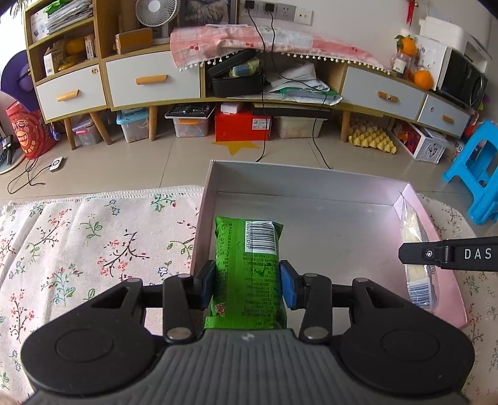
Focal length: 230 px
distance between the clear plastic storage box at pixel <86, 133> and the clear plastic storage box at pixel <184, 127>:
48.6 cm
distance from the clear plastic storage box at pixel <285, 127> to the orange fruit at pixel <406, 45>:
76.5 cm
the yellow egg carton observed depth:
101.9 cm
